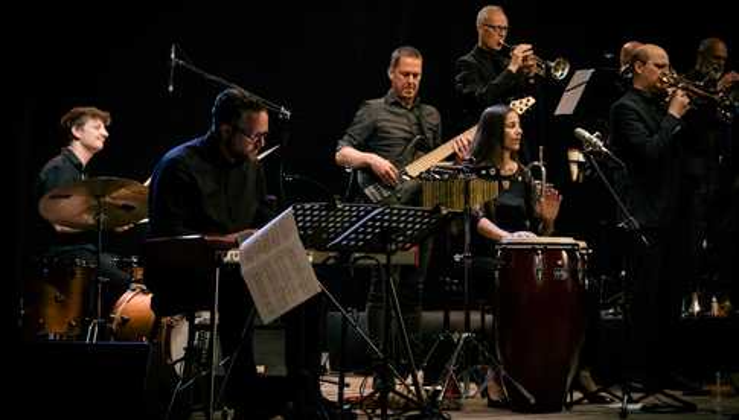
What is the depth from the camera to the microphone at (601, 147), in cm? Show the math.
Edge pixels: (575, 128), (623, 164)
Physical span parallel to the image plane ≈ 33.7 cm
Span in pixels = √((623 − 575)² + (164 − 128)²) = 60 px
Focal length ≈ 2080 px
Distance from the camera = focal length × physical span ÷ span in pixels = 2080 × 33.7 ÷ 60 = 1168.3 cm
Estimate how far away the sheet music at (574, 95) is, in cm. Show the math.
Edge pixels: (585, 69), (561, 115)
Physical span parallel to the image plane ≈ 31.2 cm
Span in pixels = √((585 − 561)² + (115 − 69)²) = 52 px
Distance from the camera = focal length × physical span ÷ span in pixels = 2080 × 31.2 ÷ 52 = 1248.0 cm
